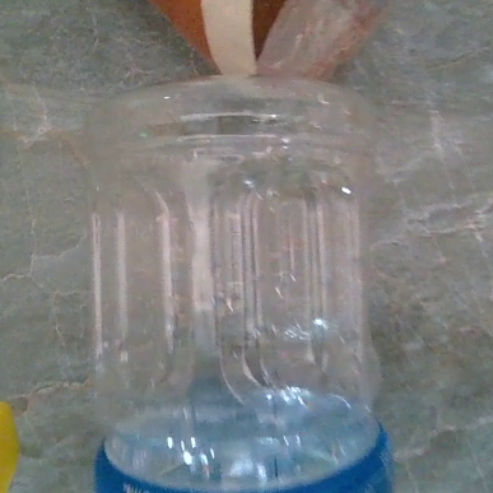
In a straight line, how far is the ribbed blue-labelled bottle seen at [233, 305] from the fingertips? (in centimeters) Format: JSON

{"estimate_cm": 5.3}

